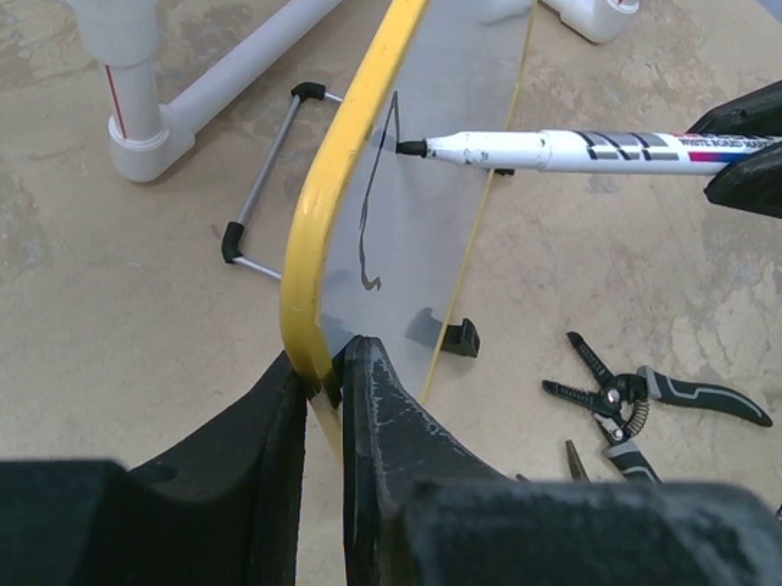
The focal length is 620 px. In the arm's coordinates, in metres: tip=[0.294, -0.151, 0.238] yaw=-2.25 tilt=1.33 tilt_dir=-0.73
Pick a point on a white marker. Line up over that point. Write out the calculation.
White marker: pixel (585, 151)
Where the gripper would land: (336, 348)
Error right in the image ≈ 0.050 m
Error up in the image ≈ 0.038 m
Image right, in the arm's axes = (cos(yaw), sin(yaw)) = (cos(-2.25), sin(-2.25)) = (-0.628, -0.778)
Image up, in the arm's axes = (-sin(yaw), cos(yaw)) = (0.778, -0.628)
Move = error right × image right + error up × image up = 0.050 × (-0.628, -0.778) + 0.038 × (0.778, -0.628) = (-0.002, -0.063) m
Target = tip + move = (0.294, -0.151) + (-0.002, -0.063) = (0.292, -0.214) m
Distance to move = √((-0.002)² + (-0.063)²) = 0.063 m
Lined up already (within 0.02 m)? 0.063 ≥ 0.02, so no
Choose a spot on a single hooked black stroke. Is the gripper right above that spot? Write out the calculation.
Single hooked black stroke: pixel (363, 223)
Where the gripper would land: (336, 348)
Error right in the image ≈ 0.000 m
Error up in the image ≈ 0.016 m
Image right, in the arm's axes = (cos(yaw), sin(yaw)) = (cos(-2.25), sin(-2.25)) = (-0.628, -0.778)
Image up, in the arm's axes = (-sin(yaw), cos(yaw)) = (0.778, -0.628)
Move = error right × image right + error up × image up = 0.000 × (-0.628, -0.778) + 0.016 × (0.778, -0.628) = (0.012, -0.010) m
Target = tip + move = (0.294, -0.151) + (0.012, -0.010) = (0.306, -0.161) m
Distance to move = √(0.012² + (-0.010)²) = 0.016 m
Lined up (within 0.02 m)? 0.016 < 0.02, so yes
